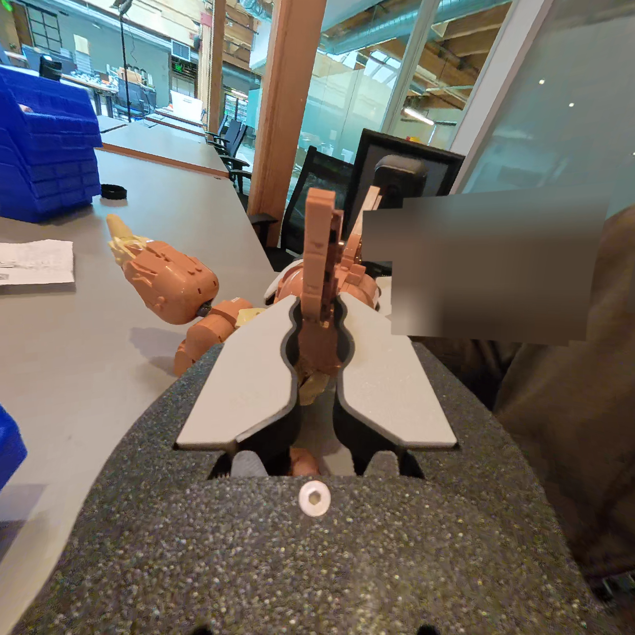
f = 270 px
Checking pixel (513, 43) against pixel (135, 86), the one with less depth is pixel (513, 43).
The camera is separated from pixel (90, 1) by 12.6 feet.
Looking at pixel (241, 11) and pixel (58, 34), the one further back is pixel (241, 11).
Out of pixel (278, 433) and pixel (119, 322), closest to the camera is pixel (278, 433).
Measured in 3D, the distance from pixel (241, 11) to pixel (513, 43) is 18.9 feet.
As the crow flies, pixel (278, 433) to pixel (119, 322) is 0.9 feet.
